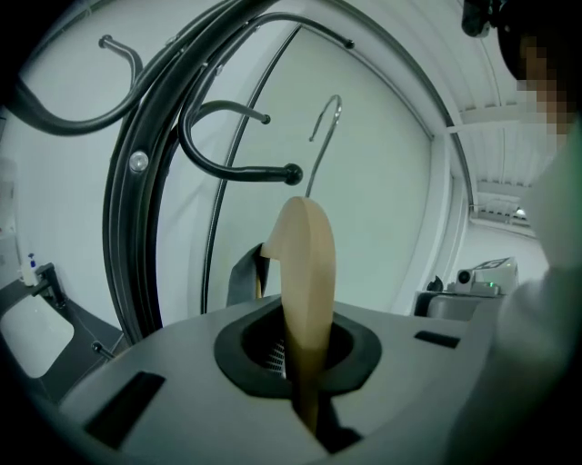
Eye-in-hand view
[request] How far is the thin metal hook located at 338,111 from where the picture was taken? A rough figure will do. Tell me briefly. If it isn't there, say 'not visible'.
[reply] I'd estimate 53 centimeters.
